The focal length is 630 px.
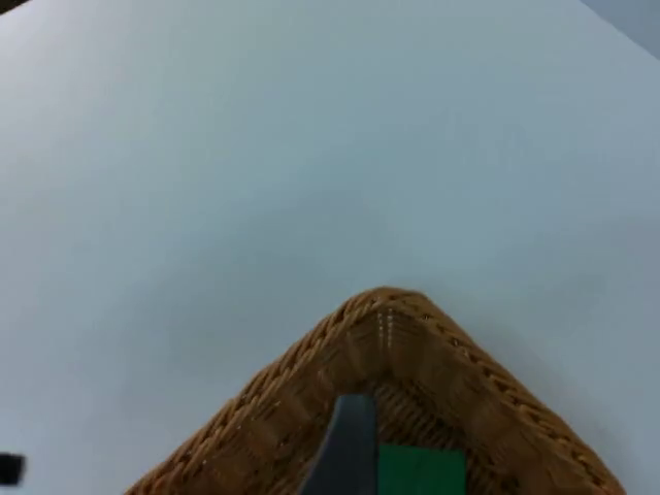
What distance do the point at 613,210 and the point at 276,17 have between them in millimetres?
328

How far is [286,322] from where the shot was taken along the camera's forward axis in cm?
44.0

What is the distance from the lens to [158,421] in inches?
16.41

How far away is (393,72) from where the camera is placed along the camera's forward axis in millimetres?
527

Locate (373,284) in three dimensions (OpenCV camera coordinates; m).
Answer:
(0.032, 0.013, 0.447)

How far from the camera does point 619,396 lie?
0.403 meters

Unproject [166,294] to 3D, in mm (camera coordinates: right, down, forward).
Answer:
(-117, 21, 455)

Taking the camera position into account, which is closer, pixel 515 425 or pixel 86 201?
pixel 515 425

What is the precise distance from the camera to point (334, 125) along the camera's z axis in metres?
0.509

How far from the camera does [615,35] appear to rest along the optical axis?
528 millimetres

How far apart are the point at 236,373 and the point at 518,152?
27.0cm

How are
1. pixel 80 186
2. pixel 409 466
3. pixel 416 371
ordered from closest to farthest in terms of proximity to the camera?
pixel 409 466
pixel 416 371
pixel 80 186

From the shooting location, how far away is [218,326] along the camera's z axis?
442 millimetres

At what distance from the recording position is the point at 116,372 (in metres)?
0.433

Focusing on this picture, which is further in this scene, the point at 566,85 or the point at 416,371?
the point at 566,85

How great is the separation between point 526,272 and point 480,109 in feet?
0.476

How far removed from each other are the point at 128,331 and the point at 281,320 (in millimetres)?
108

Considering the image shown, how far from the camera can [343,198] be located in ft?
1.571

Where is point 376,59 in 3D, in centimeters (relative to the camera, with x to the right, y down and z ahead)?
(4.1, -17.5, 53.5)

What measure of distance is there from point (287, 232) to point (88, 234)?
5.98 inches

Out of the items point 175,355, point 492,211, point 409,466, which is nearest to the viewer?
point 409,466

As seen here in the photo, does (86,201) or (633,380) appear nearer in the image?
(633,380)

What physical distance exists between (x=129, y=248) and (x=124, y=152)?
89mm
